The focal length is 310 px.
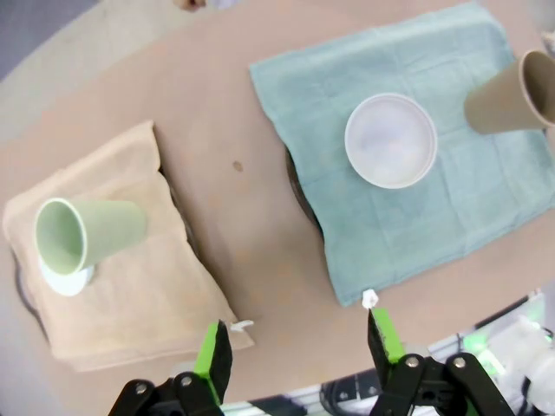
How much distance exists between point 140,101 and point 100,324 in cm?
34.6

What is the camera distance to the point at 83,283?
1.362 feet

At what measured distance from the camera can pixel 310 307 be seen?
0.445 metres

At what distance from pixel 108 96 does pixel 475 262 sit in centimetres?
59.6

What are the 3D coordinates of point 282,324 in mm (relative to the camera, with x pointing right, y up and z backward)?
(15, -163, -447)

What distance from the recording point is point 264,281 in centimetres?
43.9

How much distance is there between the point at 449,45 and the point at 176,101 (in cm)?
39.4

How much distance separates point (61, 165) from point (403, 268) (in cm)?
53.0

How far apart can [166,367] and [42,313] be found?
244mm

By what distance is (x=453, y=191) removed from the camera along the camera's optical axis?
0.375 m

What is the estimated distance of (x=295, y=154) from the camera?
0.408 metres

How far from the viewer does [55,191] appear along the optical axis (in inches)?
15.73

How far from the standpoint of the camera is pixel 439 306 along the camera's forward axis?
0.404m

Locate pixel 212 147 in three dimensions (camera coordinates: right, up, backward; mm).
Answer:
(-82, 91, -418)

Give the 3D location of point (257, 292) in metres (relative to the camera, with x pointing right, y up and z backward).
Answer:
(-0.021, -0.112, -0.440)

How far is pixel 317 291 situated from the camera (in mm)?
443

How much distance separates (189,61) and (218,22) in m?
0.074

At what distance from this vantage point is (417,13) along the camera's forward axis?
358 mm
